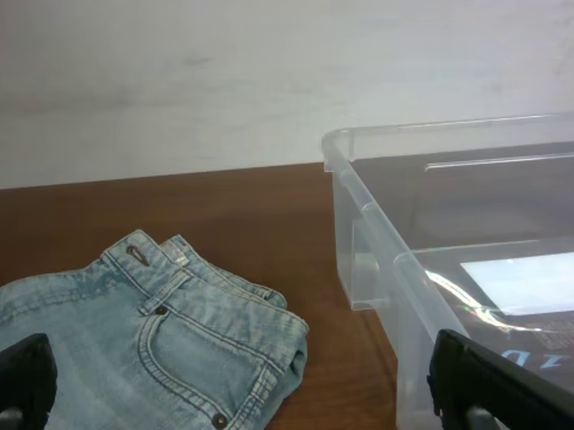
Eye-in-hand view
the container at (x=480, y=202) z distance from camera (inches) = 14.8
sideways move to the container at (x=480, y=202) (inches; count right as positive) = 9.0
